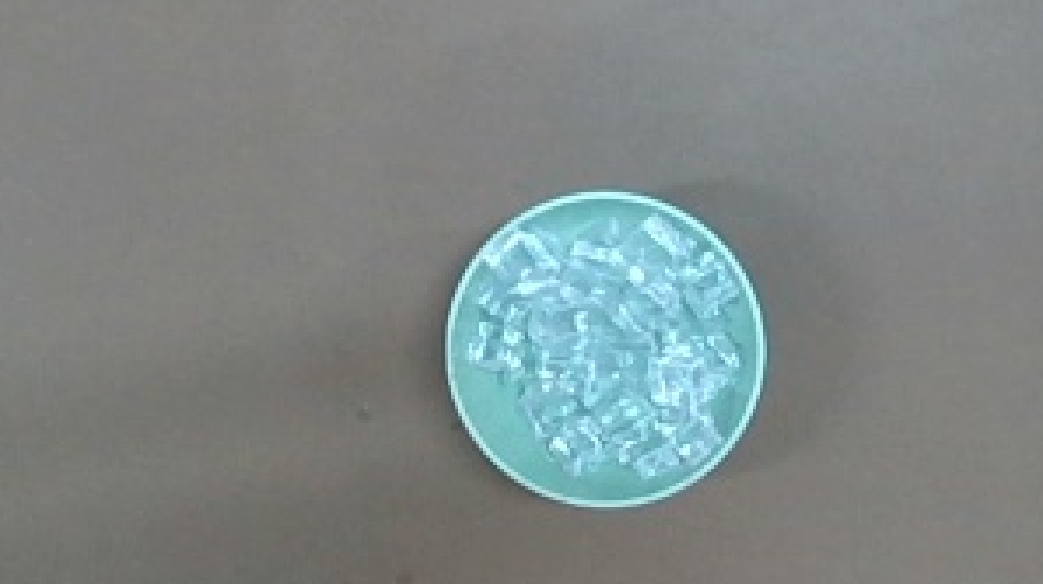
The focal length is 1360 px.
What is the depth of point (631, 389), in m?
0.587
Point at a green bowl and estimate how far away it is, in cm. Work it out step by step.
Pixel: (495, 417)
Edges: (446, 349), (764, 349)
Span in pixels = 764 - 446 = 318 px
Physical span ≈ 13.5 cm
Distance from the camera = focal length * physical span / span in pixels = 1360 * 13.5 / 318 = 57.7 cm
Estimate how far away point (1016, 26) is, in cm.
60.4
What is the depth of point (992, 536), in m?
0.620
